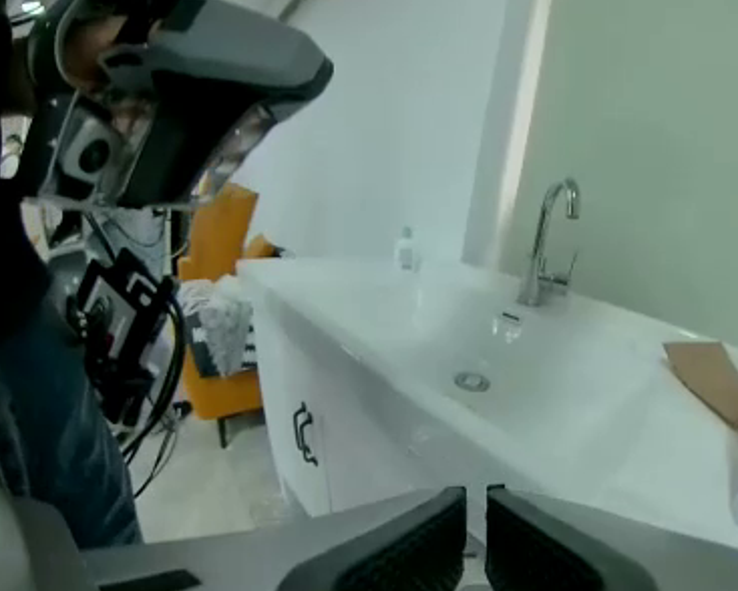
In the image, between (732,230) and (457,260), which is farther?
(457,260)

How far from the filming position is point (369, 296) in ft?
2.215

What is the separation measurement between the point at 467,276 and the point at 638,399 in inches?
20.76

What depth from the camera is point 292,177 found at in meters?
1.909

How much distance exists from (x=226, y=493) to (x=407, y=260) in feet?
3.259

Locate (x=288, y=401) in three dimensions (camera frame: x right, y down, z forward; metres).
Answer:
(-0.177, 0.216, 0.633)

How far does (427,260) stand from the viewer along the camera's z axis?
91.7 cm

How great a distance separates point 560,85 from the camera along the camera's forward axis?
26.50 inches

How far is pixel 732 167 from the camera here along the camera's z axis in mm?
324

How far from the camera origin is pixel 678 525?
0.076m

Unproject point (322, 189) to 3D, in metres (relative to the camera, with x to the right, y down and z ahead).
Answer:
(-0.244, -0.524, 1.545)

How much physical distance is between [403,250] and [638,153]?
684mm

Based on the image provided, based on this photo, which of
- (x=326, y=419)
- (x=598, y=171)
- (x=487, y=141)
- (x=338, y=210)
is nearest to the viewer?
(x=326, y=419)

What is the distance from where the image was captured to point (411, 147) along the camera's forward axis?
0.971m

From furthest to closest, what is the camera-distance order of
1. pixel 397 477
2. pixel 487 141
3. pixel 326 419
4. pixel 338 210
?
pixel 338 210
pixel 487 141
pixel 326 419
pixel 397 477

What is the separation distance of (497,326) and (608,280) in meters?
0.382

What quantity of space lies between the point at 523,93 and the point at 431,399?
959mm

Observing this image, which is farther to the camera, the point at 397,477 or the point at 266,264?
the point at 266,264

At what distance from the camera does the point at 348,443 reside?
412 mm

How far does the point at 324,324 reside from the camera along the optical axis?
13.92 inches

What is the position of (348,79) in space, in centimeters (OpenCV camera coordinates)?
(-15.3, -101.6, 133.9)

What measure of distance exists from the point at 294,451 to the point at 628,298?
36.11 inches

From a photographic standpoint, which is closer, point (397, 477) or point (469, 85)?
point (397, 477)
